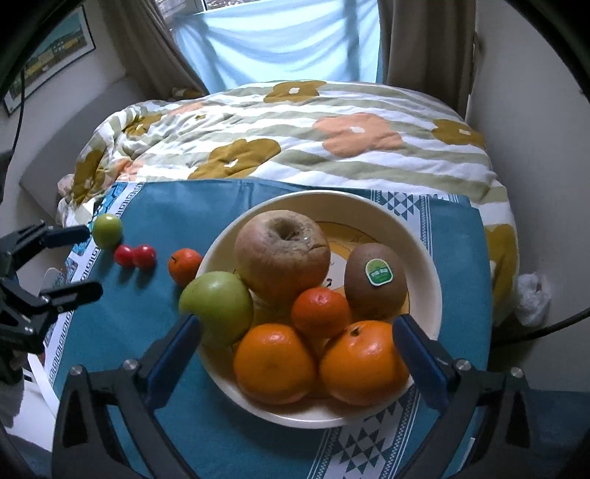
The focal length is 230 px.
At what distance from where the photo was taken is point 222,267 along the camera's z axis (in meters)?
0.199

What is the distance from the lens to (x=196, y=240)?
0.249 m

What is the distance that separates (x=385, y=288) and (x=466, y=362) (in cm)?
8.7

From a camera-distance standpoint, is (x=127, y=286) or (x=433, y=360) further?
(x=127, y=286)

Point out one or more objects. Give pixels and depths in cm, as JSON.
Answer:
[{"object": "green apple", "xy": [218, 308], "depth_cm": 13.3}, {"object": "wrinkled brown apple", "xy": [282, 252], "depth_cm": 14.4}, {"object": "stickered kiwi", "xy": [376, 282], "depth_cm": 15.0}, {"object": "bowl", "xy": [424, 258], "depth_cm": 16.4}, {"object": "mandarin", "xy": [320, 312], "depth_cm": 13.1}]

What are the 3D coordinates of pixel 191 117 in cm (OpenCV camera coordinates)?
(-49.9, -63.8, 85.7)

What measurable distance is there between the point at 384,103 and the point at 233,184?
2.558 ft

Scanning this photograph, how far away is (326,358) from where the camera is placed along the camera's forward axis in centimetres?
12.5

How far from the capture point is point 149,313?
0.205 metres

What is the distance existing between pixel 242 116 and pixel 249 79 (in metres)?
0.681

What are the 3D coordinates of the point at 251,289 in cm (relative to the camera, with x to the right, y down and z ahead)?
(-3.1, 2.6, 15.4)

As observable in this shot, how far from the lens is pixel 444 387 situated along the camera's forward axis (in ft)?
0.186

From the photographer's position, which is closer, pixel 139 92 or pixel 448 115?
pixel 448 115

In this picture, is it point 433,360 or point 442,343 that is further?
point 442,343

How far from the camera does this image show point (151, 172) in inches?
28.64

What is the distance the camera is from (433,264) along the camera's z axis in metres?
0.159

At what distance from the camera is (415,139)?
0.586m

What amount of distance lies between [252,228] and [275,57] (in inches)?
57.60
